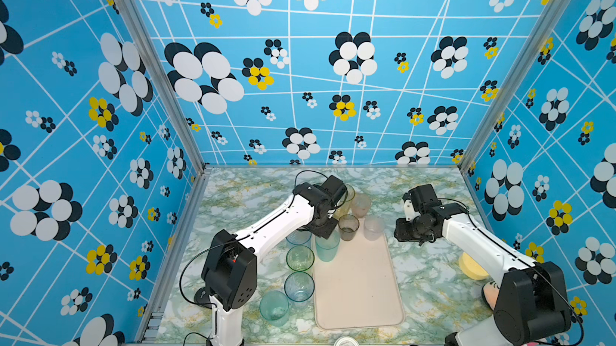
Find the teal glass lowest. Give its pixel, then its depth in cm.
(275, 307), 83.9 cm
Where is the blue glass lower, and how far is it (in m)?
(299, 289), 0.860 m
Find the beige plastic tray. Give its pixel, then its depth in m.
(352, 290), 0.877 m
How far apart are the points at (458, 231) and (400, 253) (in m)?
0.409
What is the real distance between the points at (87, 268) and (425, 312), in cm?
92.0
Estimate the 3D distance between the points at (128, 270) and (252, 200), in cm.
46.9
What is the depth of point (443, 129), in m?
1.117
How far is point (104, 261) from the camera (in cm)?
71.8
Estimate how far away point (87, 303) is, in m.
0.670
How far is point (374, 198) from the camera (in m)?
1.119
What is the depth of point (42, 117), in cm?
55.4
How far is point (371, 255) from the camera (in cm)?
94.9
